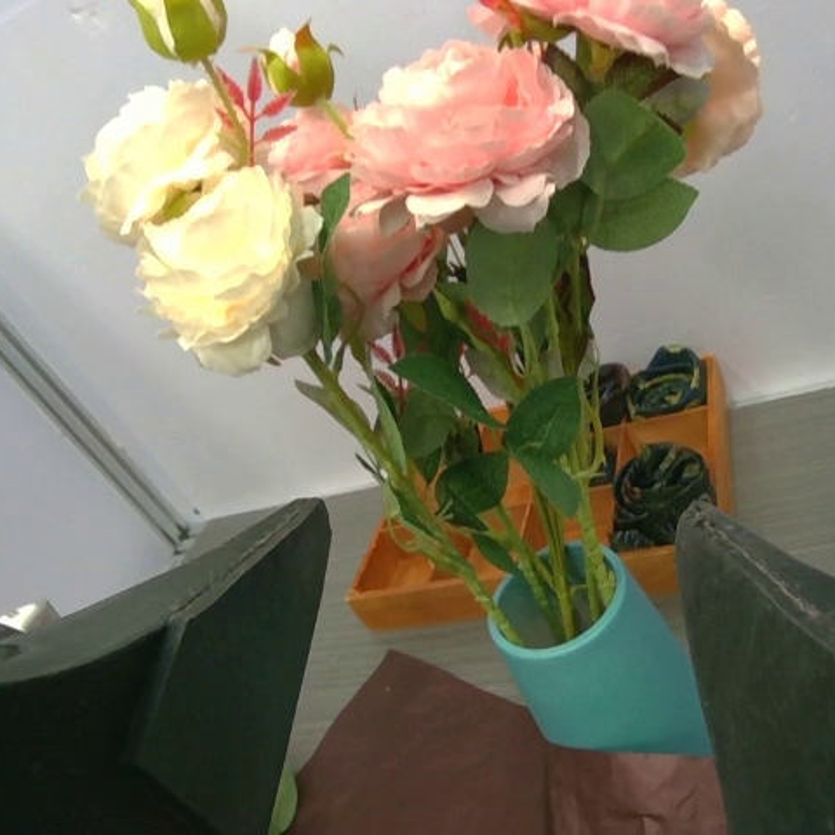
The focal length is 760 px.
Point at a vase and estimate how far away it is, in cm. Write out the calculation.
Location: (609, 691)
Edge pixels: (529, 708), (671, 632)
Apparent size = √((671 − 529)² + (708 − 632)²) = 161 px
Real size ≈ 7.6 cm
Distance = focal length × real size ÷ apparent size = 760 × 7.6 ÷ 161 = 35.9 cm
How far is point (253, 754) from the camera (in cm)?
10.8
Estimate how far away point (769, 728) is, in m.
0.10
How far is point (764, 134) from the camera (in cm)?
62.1
